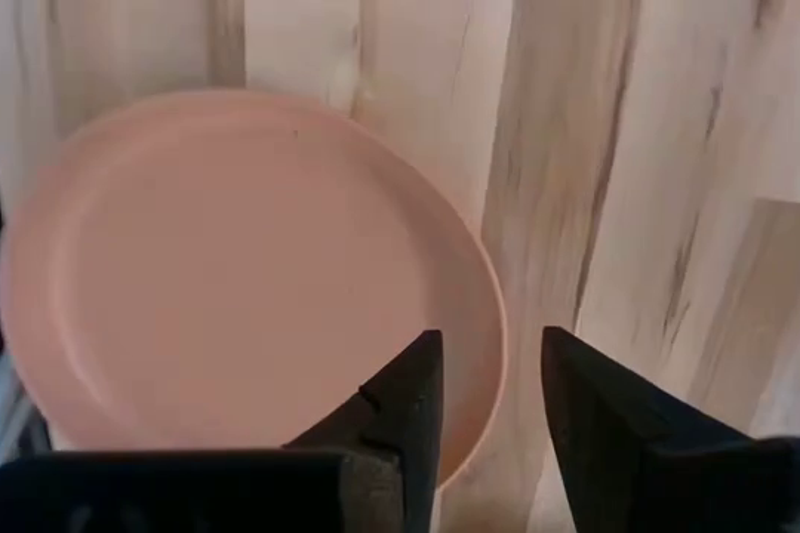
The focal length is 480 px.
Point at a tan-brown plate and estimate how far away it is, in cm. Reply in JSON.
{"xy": [234, 282], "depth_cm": 19.6}
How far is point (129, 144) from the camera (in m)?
0.171
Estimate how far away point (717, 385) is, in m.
0.210
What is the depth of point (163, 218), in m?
0.187
